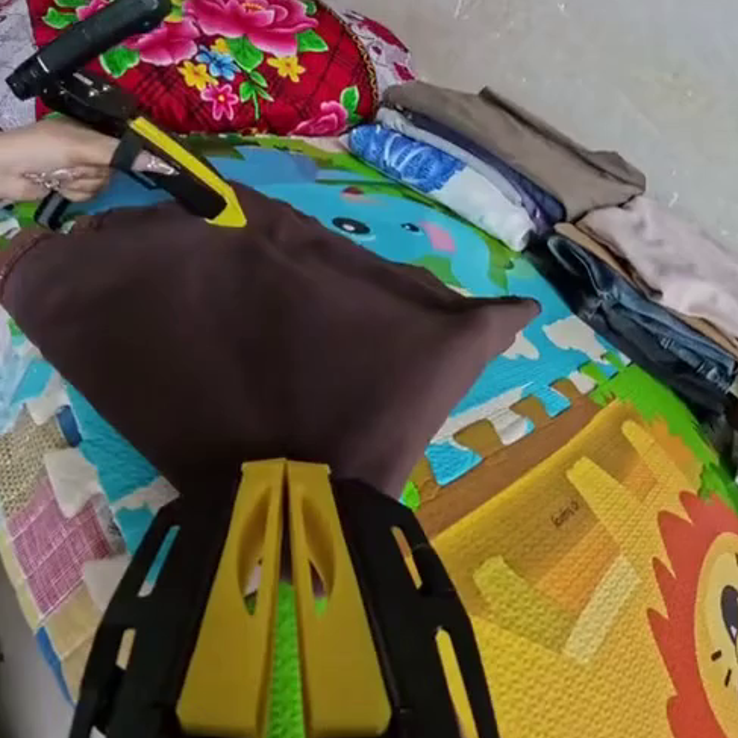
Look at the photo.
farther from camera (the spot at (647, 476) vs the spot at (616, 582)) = the spot at (647, 476)
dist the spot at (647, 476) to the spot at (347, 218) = 412 mm
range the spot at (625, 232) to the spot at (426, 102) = 359 mm
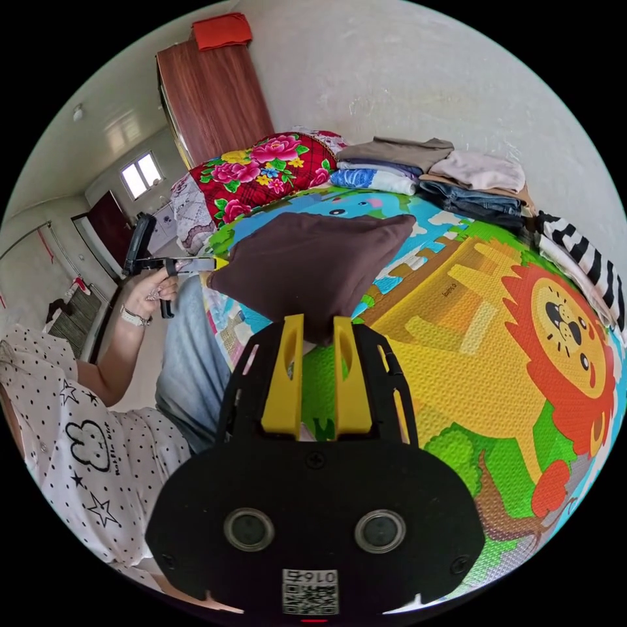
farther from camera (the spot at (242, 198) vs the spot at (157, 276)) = the spot at (242, 198)
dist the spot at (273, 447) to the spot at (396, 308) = 206 mm
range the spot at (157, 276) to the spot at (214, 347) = 225 mm
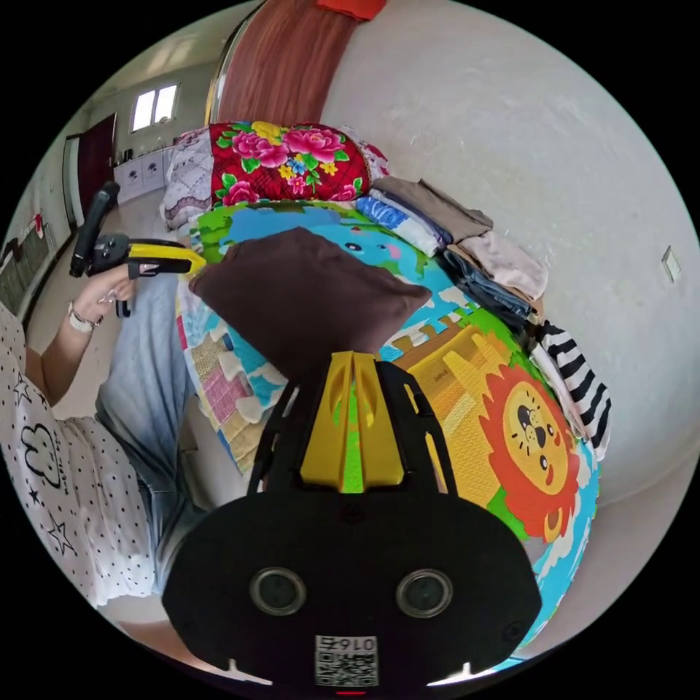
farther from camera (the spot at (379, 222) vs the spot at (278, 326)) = the spot at (379, 222)
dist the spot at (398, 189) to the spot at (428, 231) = 187 mm
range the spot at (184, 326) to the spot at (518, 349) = 735 mm
